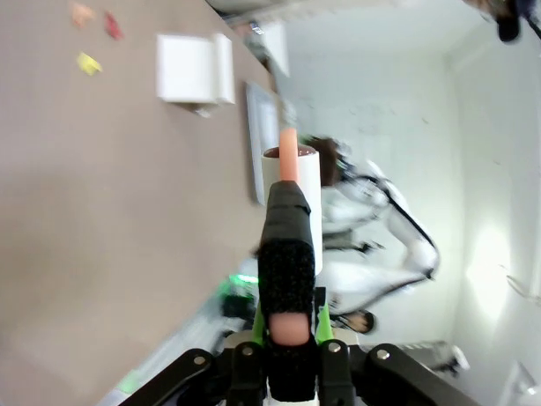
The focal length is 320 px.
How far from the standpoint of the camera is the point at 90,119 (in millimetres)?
294

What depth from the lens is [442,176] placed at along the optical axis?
3.71 metres

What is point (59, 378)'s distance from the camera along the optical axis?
0.22 metres

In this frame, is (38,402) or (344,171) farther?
(344,171)

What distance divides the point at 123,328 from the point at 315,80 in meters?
4.15

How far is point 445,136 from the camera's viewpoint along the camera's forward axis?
11.978ft

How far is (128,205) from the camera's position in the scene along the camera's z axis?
359 mm

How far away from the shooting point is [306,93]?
4.06 metres

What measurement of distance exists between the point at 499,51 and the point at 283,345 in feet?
10.71

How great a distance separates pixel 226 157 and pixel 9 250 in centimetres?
55.3

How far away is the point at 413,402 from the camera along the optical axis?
0.07 metres

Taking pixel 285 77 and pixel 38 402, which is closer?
pixel 38 402

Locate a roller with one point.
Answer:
(295, 182)

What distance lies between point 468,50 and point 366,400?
3.92 meters

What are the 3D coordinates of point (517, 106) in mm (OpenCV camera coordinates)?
(2078, -825, 2034)

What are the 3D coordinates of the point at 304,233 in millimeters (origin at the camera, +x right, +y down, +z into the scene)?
(10, 9, 98)

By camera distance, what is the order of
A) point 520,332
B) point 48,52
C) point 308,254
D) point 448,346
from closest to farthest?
point 308,254, point 48,52, point 520,332, point 448,346

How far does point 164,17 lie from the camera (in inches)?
17.04
